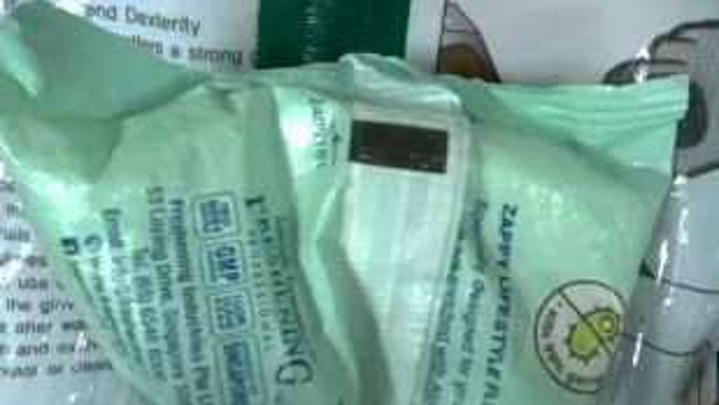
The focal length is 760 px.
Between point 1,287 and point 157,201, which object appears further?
point 1,287

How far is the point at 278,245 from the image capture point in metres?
0.09

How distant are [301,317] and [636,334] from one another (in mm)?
48

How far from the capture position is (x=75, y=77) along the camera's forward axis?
8.3 centimetres

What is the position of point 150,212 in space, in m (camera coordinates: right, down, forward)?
(-0.021, 0.001, 0.080)

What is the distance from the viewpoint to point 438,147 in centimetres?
8.3

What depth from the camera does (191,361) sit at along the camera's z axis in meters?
0.08

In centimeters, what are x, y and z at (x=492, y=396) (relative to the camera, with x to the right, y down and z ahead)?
(1.6, 2.3, 8.7)

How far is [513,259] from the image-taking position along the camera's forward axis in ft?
0.28

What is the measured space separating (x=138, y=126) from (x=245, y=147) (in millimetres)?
11

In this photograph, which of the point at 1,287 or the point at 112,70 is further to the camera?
the point at 1,287

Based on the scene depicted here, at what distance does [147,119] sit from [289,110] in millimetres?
15

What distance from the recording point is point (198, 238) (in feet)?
0.27

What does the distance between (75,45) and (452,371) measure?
0.06 metres

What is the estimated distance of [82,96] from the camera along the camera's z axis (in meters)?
0.08

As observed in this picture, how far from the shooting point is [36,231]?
82 mm

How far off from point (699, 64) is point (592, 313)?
1.43 inches

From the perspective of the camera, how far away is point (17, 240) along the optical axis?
11.6 centimetres

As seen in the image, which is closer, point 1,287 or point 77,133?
point 77,133

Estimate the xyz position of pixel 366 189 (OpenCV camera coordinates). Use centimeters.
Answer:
(0.1, -0.1, 8.4)

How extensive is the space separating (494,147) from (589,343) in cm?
2.5
